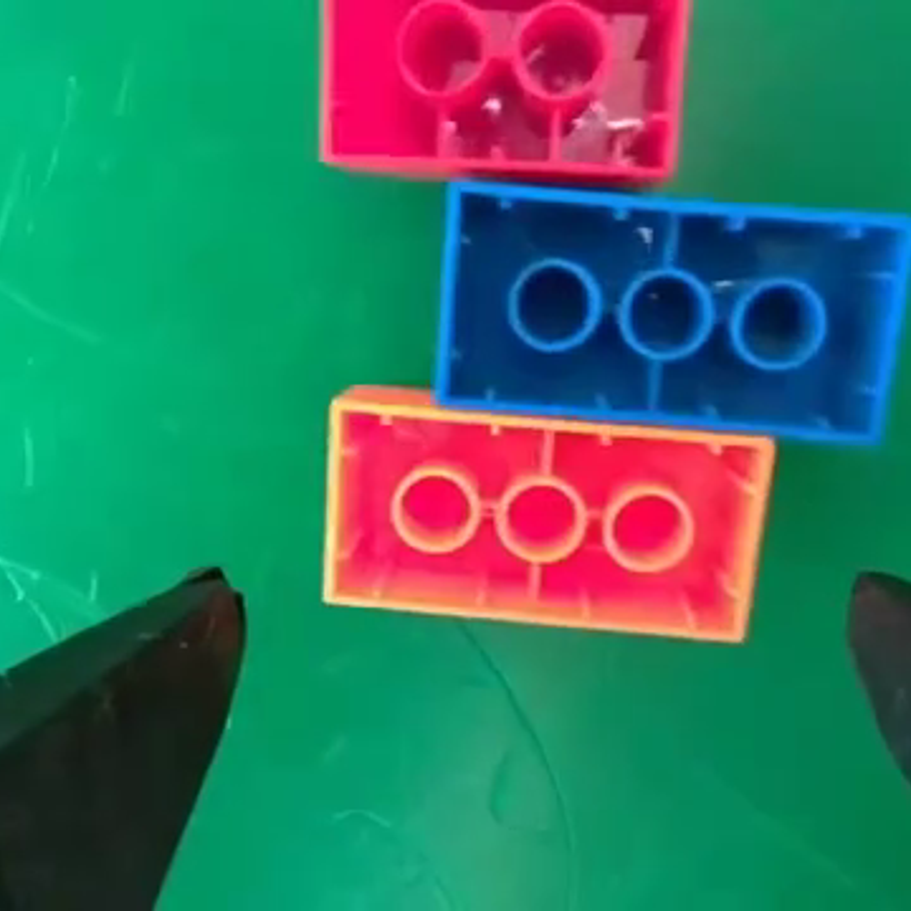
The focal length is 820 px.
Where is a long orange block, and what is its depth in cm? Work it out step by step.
Position in the image: (507, 517)
Edges: (329, 492), (759, 534)
Size in pixels = sqrt((759 - 329)^2 + (534 - 492)^2) = 432 px
Physical size: about 7.0 cm
Distance from the camera = focal length * physical size / size in pixels = 820 * 7.0 / 432 = 13.3 cm
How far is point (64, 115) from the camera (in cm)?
14.2
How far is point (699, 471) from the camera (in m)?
0.136
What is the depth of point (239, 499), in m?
0.157
